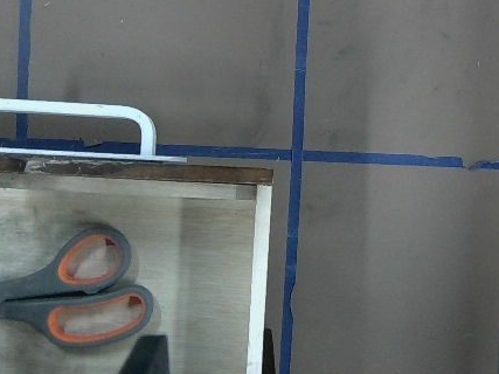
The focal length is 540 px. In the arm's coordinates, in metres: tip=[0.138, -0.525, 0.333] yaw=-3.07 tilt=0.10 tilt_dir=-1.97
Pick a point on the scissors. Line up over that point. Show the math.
Scissors: at (57, 298)
Spot straight below the gripper: (288, 206)
Gap right in the picture ~ -0.160 m
Gap up in the picture ~ -0.043 m
Picture right, in the arm's axes = (cos(yaw), sin(yaw)) = (cos(-3.07), sin(-3.07)) = (-0.997, -0.072)
Picture up, in the arm's axes = (-sin(yaw), cos(yaw)) = (0.072, -0.997)
Move = gap right * picture right + gap up * picture up = -0.160 * (-0.997, -0.072) + (-0.043) * (0.072, -0.997) = (0.156, 0.054) m
Goal = tip + move = (0.138, -0.525) + (0.156, 0.054) = (0.294, -0.471) m
Distance to move = sqrt(0.156**2 + 0.054**2) = 0.165 m
Already lined up (within 0.02 m)? 0.165 >= 0.02, so no
